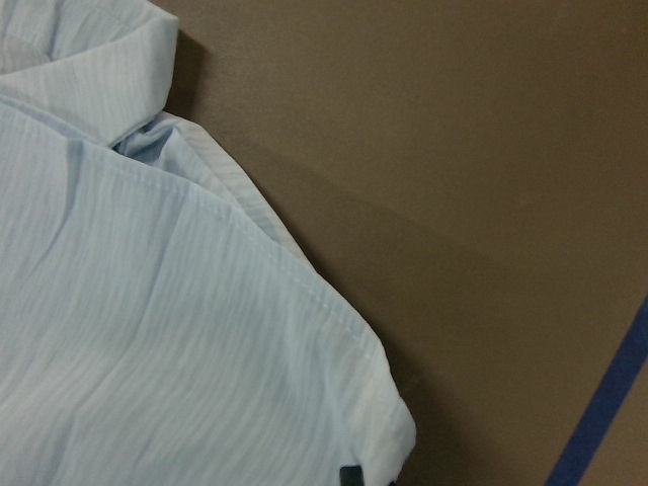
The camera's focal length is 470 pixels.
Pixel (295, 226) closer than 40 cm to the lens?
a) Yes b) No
a)
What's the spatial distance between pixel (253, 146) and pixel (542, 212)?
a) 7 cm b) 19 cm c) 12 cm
c)
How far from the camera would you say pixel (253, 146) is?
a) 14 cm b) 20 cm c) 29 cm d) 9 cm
b)
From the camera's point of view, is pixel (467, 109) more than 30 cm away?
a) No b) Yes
a)
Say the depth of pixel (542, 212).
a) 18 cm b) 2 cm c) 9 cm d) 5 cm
a)
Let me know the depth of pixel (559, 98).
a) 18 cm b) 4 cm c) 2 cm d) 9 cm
a)
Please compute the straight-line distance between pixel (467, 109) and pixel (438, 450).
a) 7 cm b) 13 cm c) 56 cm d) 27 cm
b)
